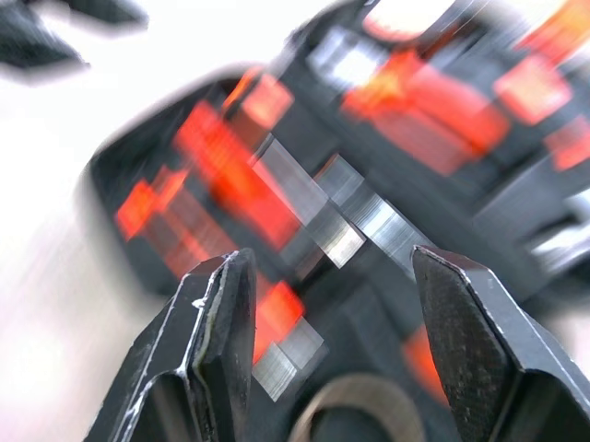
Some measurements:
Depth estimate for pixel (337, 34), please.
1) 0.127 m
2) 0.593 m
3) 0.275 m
3
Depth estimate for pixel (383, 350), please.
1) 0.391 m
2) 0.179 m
2
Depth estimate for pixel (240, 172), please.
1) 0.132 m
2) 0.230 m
2
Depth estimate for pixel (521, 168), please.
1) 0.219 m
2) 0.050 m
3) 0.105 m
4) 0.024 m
1
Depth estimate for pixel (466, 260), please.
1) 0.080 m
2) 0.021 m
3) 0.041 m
1
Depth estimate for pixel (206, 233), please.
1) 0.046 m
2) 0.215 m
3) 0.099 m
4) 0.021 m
2
